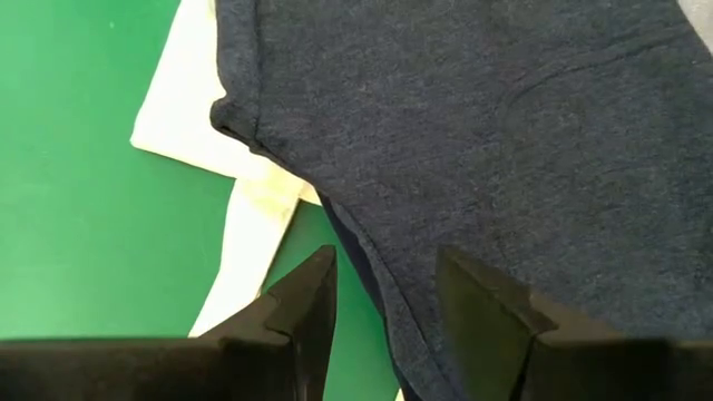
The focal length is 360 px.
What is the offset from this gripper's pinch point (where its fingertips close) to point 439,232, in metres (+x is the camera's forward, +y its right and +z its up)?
(0.028, 0.021, 0.007)

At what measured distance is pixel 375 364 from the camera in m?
0.202

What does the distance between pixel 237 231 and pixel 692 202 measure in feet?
0.697

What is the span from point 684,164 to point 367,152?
127 mm

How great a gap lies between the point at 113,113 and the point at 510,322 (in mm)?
248

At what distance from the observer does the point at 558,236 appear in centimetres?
14.1

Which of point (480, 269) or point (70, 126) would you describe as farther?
point (70, 126)

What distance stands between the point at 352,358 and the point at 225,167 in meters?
0.132

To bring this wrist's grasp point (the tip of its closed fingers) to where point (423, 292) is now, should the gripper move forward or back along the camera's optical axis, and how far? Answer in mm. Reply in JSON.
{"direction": "forward", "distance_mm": 27}

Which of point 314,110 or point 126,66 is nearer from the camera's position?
point 314,110

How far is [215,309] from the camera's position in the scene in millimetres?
202

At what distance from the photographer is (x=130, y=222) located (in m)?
0.210

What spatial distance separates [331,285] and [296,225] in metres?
0.131

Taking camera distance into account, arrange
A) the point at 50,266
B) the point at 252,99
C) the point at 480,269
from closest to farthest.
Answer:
the point at 480,269 → the point at 252,99 → the point at 50,266

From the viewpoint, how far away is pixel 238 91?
5.41 inches

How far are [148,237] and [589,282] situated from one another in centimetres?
22.3

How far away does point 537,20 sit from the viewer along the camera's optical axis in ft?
0.485

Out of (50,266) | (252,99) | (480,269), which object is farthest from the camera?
(50,266)

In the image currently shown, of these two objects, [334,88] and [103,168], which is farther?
[103,168]

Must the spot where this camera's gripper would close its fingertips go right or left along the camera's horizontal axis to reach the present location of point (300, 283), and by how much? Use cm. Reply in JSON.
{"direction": "left", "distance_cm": 2.2}

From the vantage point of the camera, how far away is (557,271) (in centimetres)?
13.9

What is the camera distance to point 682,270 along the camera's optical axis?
14.0 cm

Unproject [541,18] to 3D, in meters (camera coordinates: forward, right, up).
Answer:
(0.148, 0.077, 0.076)

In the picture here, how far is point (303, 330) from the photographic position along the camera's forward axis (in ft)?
0.200

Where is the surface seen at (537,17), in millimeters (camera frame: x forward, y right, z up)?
(148, 75, 76)

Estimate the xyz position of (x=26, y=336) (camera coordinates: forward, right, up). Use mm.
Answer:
(200, -184, -76)

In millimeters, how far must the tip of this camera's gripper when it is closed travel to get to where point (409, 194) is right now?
38
